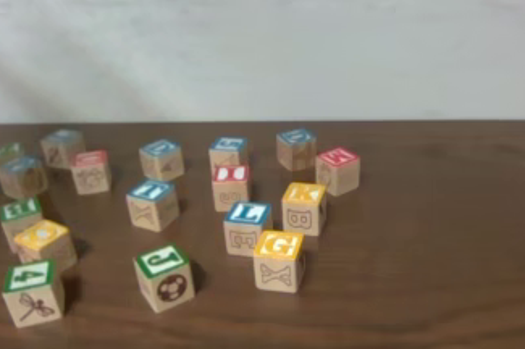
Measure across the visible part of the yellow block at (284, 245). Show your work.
Physical size ≈ 3.0 cm
Endpoints: (258, 243), (301, 247)
Size in the image = √((301 − 258)² + (247 − 243)²) = 43 px
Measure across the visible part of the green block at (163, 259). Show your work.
Physical size ≈ 2.9 cm
Endpoints: (141, 268), (183, 253)
Size in the image = √((183 − 141)² + (268 − 253)²) = 45 px
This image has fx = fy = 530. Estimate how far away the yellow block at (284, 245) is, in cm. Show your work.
Distance from the camera = focal length × physical size / size in the image = 530 × 3.0 / 43 = 37.0 cm
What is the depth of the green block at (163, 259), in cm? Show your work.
Distance from the camera = focal length × physical size / size in the image = 530 × 2.9 / 45 = 34.2 cm
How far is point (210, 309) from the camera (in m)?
0.351
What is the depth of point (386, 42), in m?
0.567
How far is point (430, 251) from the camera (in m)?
0.395
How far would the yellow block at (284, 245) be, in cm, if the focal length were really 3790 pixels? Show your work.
Distance from the camera = focal length × physical size / size in the image = 3790 × 3.0 / 43 = 264.4 cm
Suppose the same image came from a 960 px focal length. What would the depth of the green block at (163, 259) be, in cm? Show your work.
Distance from the camera = focal length × physical size / size in the image = 960 × 2.9 / 45 = 61.9 cm
